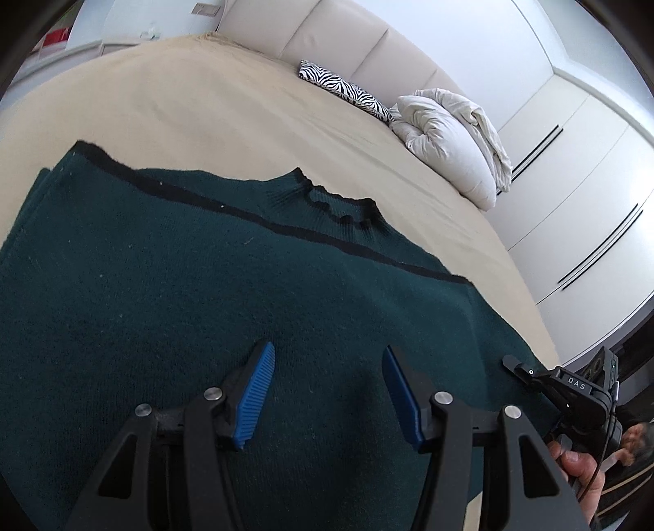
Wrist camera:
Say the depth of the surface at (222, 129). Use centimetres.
Estimated at 25 centimetres.

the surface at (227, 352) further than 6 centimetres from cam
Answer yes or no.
yes

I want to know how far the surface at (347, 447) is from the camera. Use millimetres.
Maybe 111 millimetres.

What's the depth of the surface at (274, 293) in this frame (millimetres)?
I'd say 142 millimetres.

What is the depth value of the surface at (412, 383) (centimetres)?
Somewhere near 9 centimetres.

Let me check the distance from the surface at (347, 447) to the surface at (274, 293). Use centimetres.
It comes to 9 centimetres.

